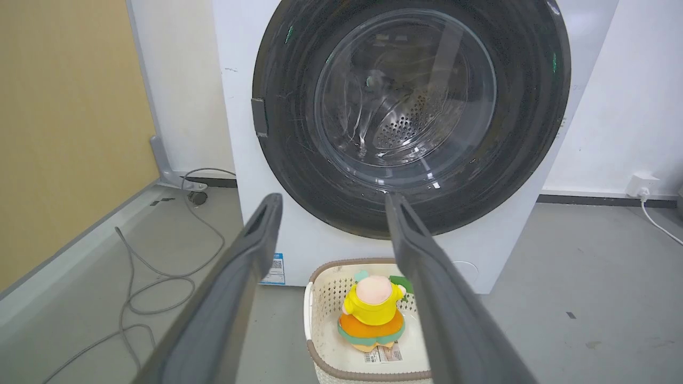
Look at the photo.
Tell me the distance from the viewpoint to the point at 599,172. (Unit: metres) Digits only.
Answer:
1.031
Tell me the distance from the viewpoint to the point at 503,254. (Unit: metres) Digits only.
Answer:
0.583
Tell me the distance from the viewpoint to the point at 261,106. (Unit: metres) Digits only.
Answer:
0.395
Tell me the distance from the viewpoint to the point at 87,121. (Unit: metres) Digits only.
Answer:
0.708
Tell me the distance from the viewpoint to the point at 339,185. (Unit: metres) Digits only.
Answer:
0.499
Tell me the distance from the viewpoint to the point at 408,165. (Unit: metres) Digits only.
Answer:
0.537
